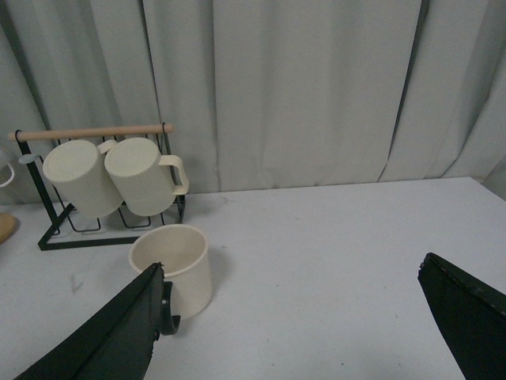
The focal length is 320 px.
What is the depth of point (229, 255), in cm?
49.5
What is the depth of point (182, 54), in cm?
48.6
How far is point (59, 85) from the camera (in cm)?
50.3
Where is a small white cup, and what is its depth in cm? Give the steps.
Position in the image: (178, 245)
Endpoints: (151, 230), (209, 299)
Size in the image = √((209 - 151)² + (299 - 230)²) = 90 px
True size ≈ 11.7 cm
Depth = focal length · true size / size in the image = 320 · 11.7 / 90 = 41.6 cm
